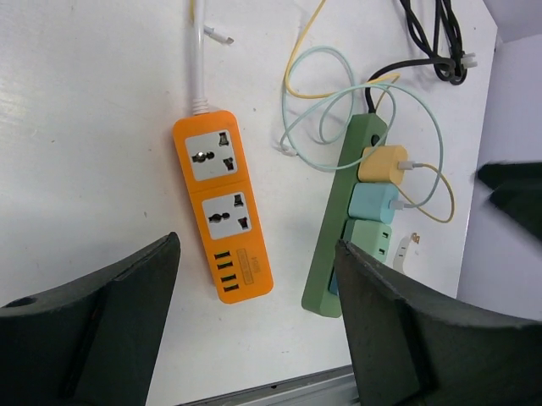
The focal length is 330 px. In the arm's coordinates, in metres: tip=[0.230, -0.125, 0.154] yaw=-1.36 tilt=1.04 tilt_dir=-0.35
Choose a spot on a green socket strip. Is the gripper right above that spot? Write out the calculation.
Green socket strip: at (320, 302)
Where the gripper would land: (138, 217)
Offset right in the picture: about 0.189 m
Offset up in the picture: about -0.103 m
Picture right, in the arm's axes = (cos(yaw), sin(yaw)) = (cos(-1.36), sin(-1.36)) = (0.209, -0.978)
Picture up, in the arm's axes = (-sin(yaw), cos(yaw)) = (0.978, 0.209)
Move = offset right * picture right + offset up * picture up = 0.189 * (0.209, -0.978) + (-0.103) * (0.978, 0.209) = (-0.061, -0.206) m
Goal = tip + move = (0.230, -0.125) + (-0.061, -0.206) = (0.169, -0.331) m
Length of the move = sqrt((-0.061)^2 + (-0.206)^2) = 0.215 m
Lined up (within 0.02 m)? 0.215 >= 0.02, so no
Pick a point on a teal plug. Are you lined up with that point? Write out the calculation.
Teal plug: at (371, 199)
Where the gripper would land: (138, 217)
Offset right in the picture: about 0.229 m
Offset up in the picture: about 0.012 m
Picture right, in the arm's axes = (cos(yaw), sin(yaw)) = (cos(-1.36), sin(-1.36)) = (0.209, -0.978)
Picture up, in the arm's axes = (-sin(yaw), cos(yaw)) = (0.978, 0.209)
Move = offset right * picture right + offset up * picture up = 0.229 * (0.209, -0.978) + 0.012 * (0.978, 0.209) = (0.060, -0.221) m
Goal = tip + move = (0.230, -0.125) + (0.060, -0.221) = (0.290, -0.346) m
Length of the move = sqrt(0.060^2 + (-0.221)^2) = 0.229 m
Lined up (within 0.02 m)? 0.229 >= 0.02, so no
